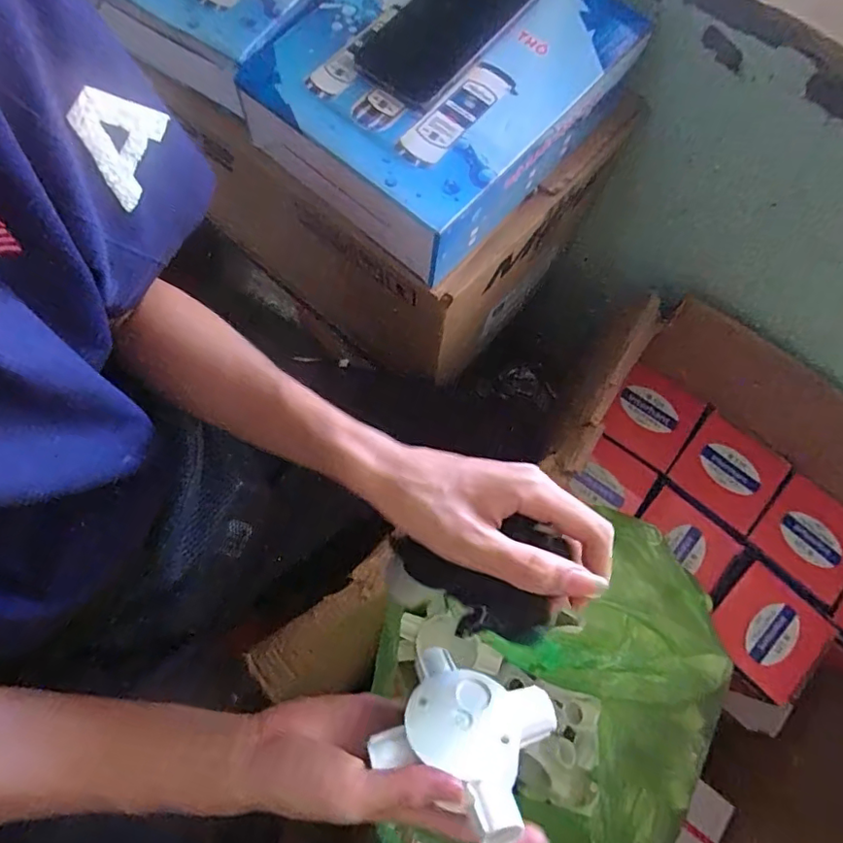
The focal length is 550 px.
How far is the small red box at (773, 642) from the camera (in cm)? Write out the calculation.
Opposite edges: (723, 597), (810, 673)
Physical size ≈ 14.5 cm
Size in the image = √((810 − 723)² + (673 − 597)²) = 116 px
Distance = focal length × physical size / size in the image = 550 × 14.5 / 116 = 68.8 cm
